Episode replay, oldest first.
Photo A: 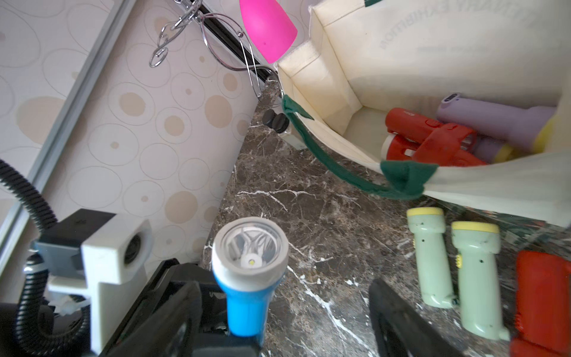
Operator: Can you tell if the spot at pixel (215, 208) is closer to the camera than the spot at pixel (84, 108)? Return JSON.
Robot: {"answer": false}
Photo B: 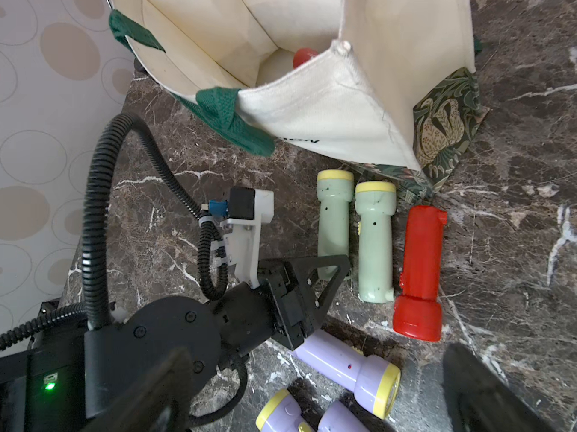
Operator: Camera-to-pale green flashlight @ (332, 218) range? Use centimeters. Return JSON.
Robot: {"answer_cm": 33.0}
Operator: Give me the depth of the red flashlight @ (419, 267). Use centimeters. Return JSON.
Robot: {"answer_cm": 27.4}
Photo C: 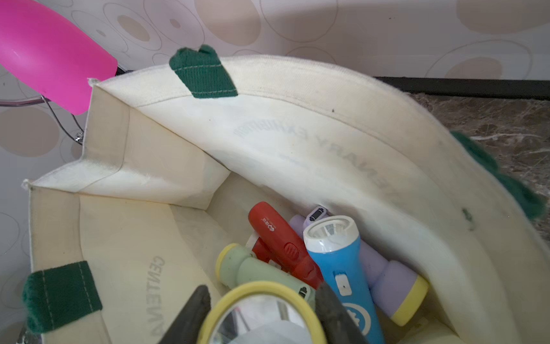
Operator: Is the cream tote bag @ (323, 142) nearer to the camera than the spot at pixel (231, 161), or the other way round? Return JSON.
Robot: {"answer": "cream tote bag @ (323, 142)"}
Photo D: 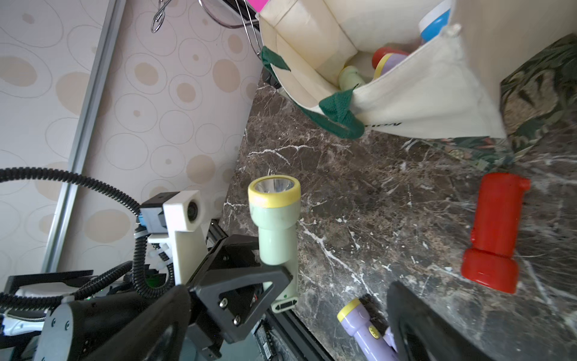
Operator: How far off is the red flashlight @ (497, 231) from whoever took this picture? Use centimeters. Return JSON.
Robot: {"answer_cm": 22.3}
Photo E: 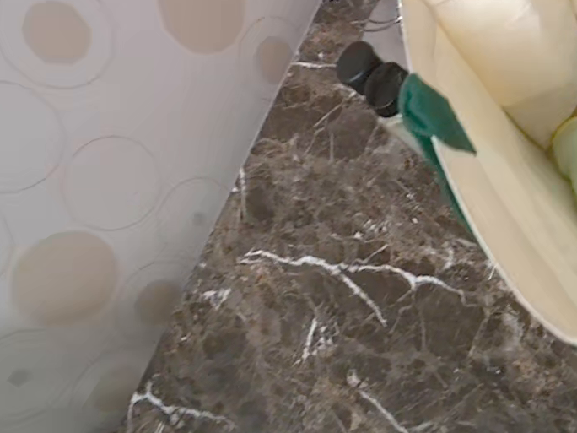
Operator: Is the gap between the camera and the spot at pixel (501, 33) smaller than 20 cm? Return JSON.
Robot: {"answer": false}
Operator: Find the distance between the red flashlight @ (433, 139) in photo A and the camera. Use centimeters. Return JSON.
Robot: {"answer_cm": 24.1}
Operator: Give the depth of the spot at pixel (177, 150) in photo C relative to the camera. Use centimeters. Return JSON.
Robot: {"answer_cm": 23.6}
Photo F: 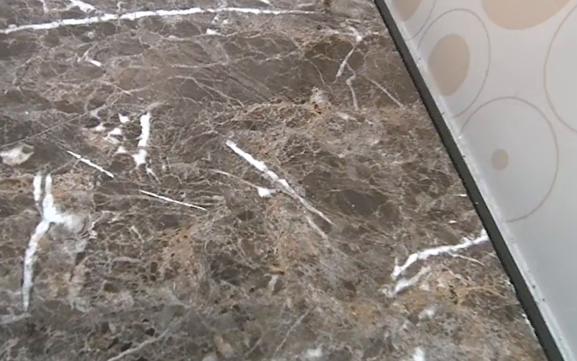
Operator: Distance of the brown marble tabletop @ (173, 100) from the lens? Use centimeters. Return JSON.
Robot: {"answer_cm": 28.0}
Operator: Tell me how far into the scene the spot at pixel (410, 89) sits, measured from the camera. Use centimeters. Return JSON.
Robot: {"answer_cm": 37.0}
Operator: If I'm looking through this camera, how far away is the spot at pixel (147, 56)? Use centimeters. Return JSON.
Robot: {"answer_cm": 29.3}
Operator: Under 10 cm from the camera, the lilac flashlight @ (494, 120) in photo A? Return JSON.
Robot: {"answer": false}
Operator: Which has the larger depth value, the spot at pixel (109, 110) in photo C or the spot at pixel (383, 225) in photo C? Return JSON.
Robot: {"answer": "spot at pixel (383, 225) in photo C"}
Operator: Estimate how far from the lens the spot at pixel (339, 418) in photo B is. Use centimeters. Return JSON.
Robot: {"answer_cm": 30.2}
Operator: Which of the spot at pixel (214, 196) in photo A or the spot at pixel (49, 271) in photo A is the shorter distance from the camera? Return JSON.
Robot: {"answer": "spot at pixel (49, 271) in photo A"}
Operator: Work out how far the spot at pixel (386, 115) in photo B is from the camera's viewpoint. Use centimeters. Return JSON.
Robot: {"answer_cm": 16.6}
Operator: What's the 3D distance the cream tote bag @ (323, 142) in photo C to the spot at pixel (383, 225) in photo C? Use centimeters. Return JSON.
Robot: {"answer_cm": 9.6}
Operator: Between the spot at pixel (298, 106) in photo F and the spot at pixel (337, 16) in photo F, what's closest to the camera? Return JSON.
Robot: {"answer": "spot at pixel (298, 106) in photo F"}
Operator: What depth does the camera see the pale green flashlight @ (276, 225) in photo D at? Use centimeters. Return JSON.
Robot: {"answer_cm": 16.8}
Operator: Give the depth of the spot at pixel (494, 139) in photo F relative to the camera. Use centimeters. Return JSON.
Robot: {"answer_cm": 39.8}
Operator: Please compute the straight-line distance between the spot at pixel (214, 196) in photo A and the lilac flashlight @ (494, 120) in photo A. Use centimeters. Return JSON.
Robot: {"answer_cm": 73.7}
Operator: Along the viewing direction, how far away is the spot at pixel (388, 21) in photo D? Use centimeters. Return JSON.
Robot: {"answer_cm": 33.4}
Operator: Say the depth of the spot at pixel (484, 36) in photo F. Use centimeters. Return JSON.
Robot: {"answer_cm": 40.8}
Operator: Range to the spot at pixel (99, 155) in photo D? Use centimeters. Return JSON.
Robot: {"answer_cm": 57.1}
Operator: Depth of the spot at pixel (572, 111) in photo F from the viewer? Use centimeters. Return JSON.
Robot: {"answer_cm": 33.8}
